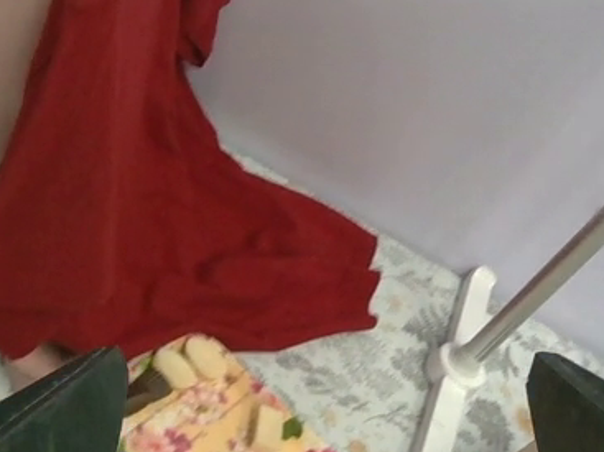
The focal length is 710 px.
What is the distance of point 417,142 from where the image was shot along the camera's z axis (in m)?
0.774

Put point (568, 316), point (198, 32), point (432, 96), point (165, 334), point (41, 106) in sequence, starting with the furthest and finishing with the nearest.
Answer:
point (568, 316) > point (432, 96) > point (198, 32) > point (165, 334) > point (41, 106)

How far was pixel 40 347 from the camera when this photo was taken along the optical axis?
0.459 meters

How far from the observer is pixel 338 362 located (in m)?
0.656

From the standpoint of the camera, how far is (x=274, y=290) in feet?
2.157

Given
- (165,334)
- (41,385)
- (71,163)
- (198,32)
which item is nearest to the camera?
(41,385)

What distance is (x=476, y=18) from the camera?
685 millimetres

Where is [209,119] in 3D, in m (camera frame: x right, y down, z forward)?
(-0.097, -0.113, 0.772)

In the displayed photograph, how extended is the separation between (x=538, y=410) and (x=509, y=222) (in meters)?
0.700

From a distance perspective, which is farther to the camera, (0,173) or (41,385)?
(0,173)

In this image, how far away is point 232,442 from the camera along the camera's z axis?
0.538 m

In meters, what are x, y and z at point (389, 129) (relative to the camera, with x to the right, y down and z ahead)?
(0.096, -0.104, 0.772)

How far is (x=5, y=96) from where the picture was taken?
1.128ft

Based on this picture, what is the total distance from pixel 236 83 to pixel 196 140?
8.2 cm

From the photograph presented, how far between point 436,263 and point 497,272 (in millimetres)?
76

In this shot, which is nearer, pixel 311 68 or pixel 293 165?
pixel 311 68

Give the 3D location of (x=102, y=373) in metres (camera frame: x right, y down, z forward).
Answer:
(-0.038, 0.028, 0.135)

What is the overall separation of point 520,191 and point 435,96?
149mm

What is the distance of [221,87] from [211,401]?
366 mm

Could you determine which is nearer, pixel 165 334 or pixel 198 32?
pixel 165 334

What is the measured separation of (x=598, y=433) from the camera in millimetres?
107

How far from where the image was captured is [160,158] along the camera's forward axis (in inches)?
25.07

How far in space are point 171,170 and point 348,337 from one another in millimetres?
231
